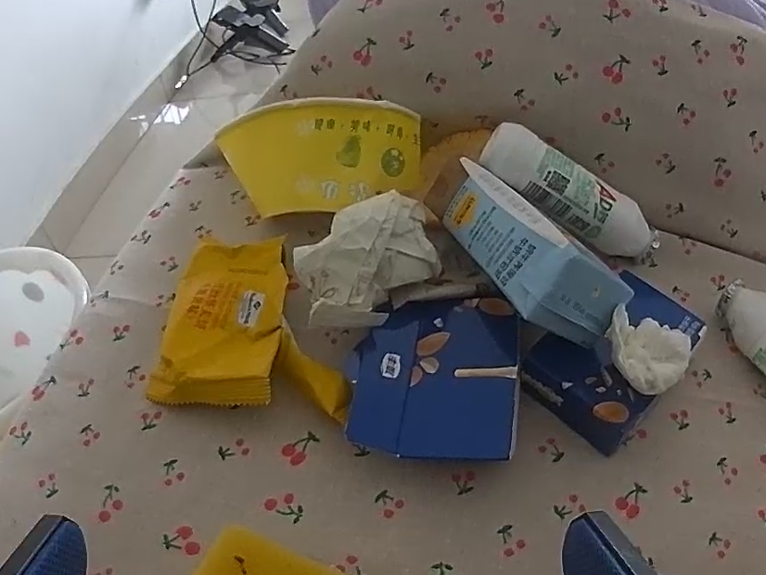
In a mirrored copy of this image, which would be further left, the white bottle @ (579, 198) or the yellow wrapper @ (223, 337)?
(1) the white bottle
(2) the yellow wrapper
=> (1)
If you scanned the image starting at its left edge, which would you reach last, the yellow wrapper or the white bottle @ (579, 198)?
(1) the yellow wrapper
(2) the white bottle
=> (2)
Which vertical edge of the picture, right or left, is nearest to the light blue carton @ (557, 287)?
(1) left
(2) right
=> (2)
